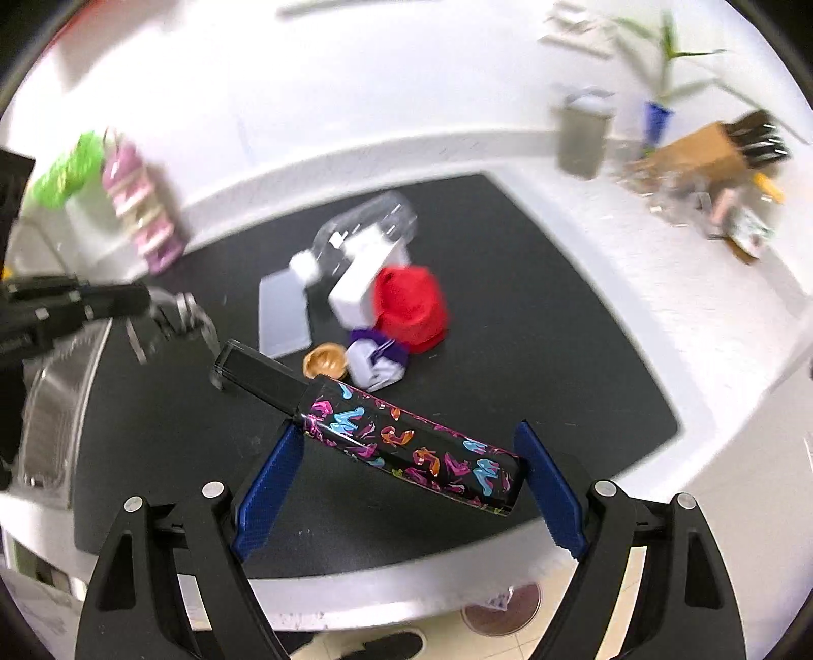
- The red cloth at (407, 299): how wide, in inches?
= 2.1
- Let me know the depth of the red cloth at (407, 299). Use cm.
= 22.4
